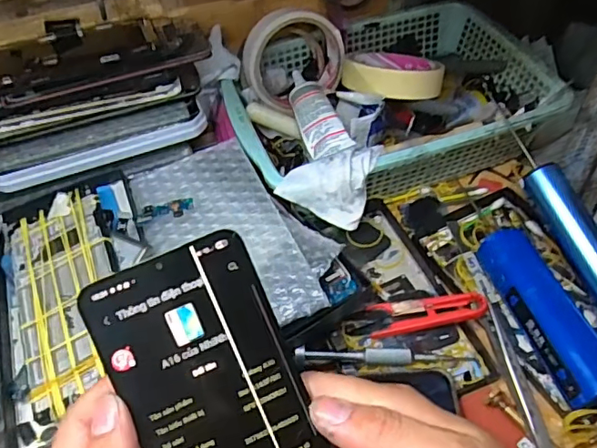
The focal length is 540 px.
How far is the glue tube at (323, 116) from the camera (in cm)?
45.6
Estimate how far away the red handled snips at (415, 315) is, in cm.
38.3
